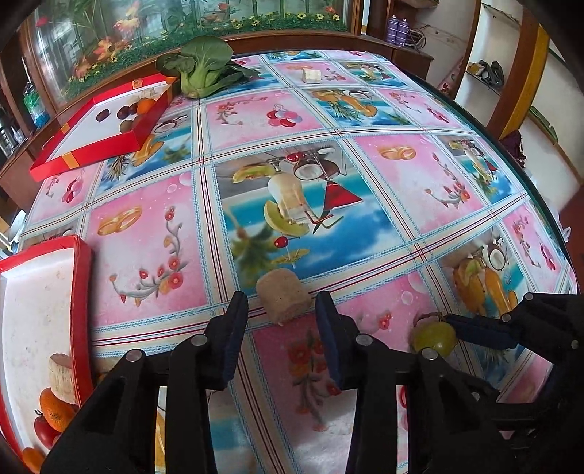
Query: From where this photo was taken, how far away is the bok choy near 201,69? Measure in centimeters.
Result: I'd estimate 24.4cm.
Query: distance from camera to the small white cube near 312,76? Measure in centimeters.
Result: 28.9cm, roughly.
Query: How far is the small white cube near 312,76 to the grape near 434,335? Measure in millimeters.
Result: They're about 372mm apart.
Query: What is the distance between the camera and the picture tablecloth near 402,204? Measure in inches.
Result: Depth: 6.8in.
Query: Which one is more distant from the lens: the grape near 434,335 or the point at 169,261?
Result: Farther: the point at 169,261
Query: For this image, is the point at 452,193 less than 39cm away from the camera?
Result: yes
